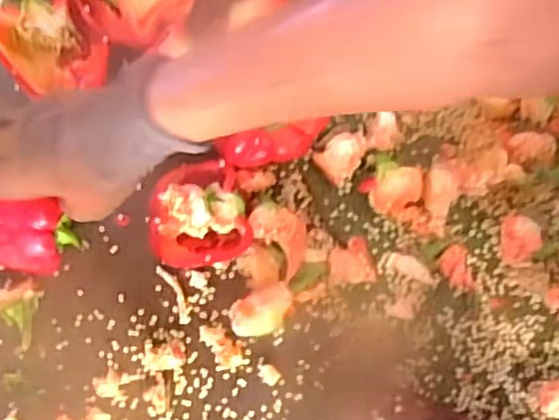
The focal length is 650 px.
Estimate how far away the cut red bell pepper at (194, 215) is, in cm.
49.9
